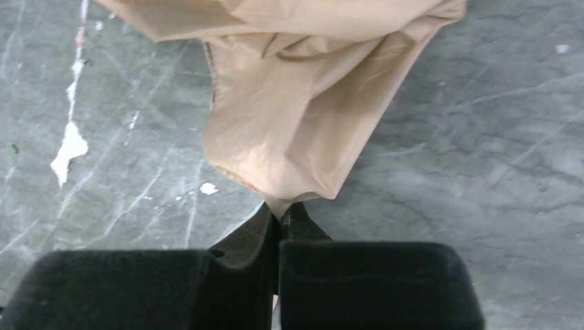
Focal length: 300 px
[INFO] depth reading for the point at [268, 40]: 12.1 cm
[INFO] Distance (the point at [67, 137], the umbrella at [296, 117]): 13.4 cm
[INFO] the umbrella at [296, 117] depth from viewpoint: 11.6 cm
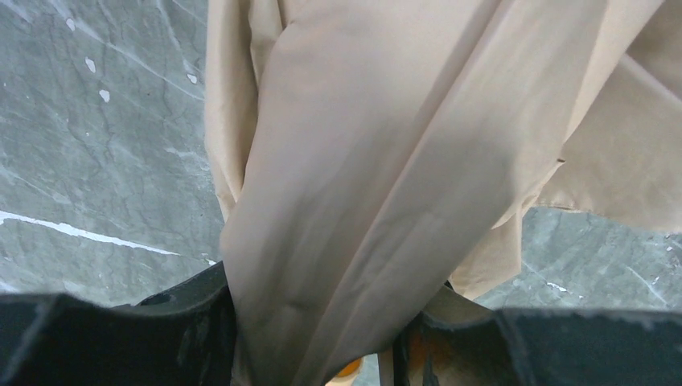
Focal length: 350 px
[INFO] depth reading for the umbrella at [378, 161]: 7.9 cm
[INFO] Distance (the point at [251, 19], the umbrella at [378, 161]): 6.6 cm
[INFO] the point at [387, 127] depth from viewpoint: 7.7 cm
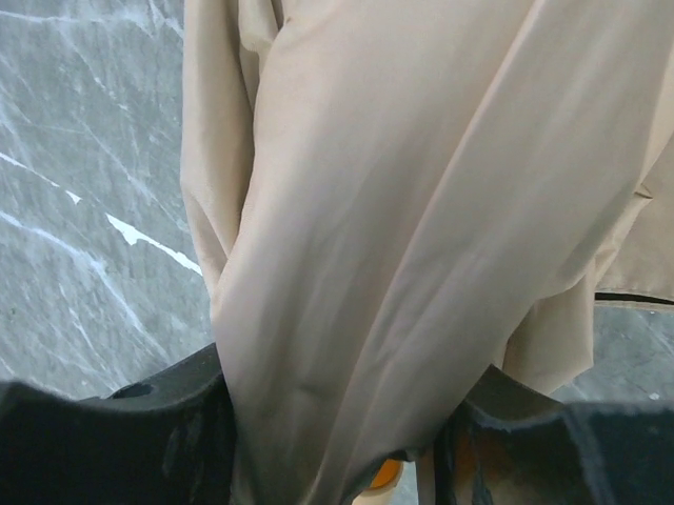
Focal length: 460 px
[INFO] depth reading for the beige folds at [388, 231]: 7.0 cm
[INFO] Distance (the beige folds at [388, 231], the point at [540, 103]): 2.9 cm
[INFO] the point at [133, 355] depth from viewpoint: 25.7 cm
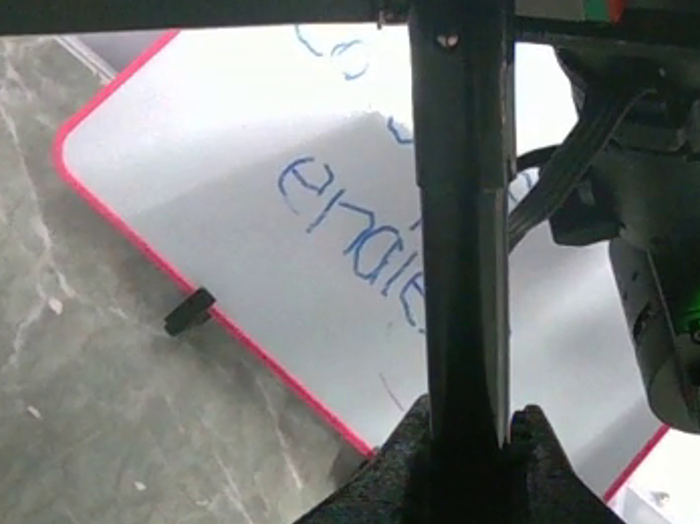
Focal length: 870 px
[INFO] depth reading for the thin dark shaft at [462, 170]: 9.8 cm
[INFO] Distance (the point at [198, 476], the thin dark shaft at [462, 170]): 45.1 cm
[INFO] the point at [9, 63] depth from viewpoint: 66.5 cm
